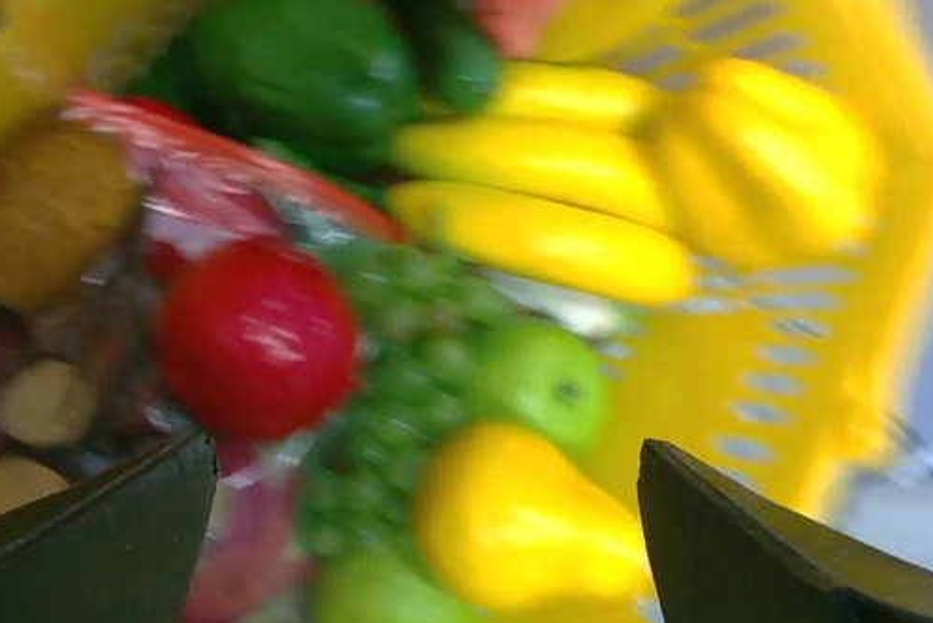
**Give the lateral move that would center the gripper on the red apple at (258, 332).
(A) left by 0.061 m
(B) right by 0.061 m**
A

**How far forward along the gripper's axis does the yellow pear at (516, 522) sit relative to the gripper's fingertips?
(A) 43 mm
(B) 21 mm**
A

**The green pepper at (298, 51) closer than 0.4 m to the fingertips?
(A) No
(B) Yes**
B

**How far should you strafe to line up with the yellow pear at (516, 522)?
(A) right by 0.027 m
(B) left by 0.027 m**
A

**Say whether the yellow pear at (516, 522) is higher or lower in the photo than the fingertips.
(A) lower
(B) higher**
A

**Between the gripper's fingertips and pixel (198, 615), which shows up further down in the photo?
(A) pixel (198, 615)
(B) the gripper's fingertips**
A

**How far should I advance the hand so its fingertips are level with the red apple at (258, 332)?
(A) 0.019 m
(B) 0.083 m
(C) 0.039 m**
B

